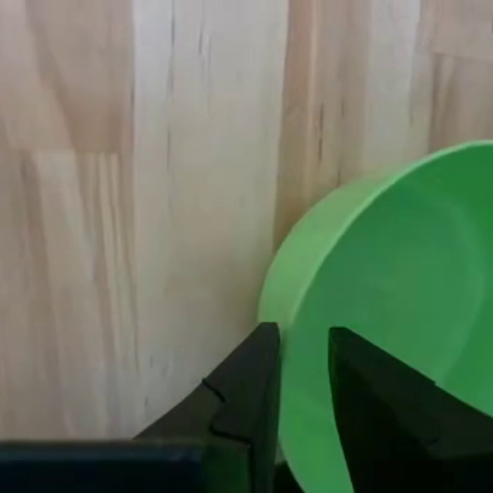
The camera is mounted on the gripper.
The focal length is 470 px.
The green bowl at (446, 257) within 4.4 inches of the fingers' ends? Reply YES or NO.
YES
